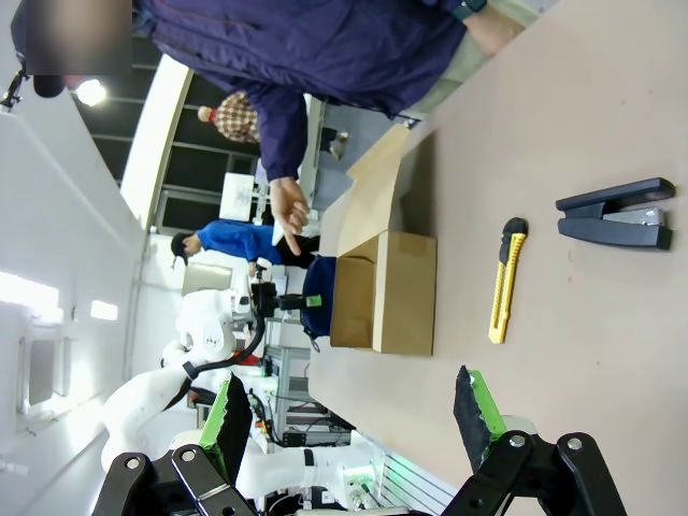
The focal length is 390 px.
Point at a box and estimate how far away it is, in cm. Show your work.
Pixel: (383, 312)
Edges: (380, 351), (391, 231)
Apparent span = sqrt((391 - 380)**2 + (351 - 231)**2) = 121 px
Actual span ~ 17.5 cm
Depth = focal length * actual span / apparent span = 390 * 17.5 / 121 = 56.4 cm
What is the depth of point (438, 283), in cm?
58.2
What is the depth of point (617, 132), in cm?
29.0
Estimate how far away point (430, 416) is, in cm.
54.5
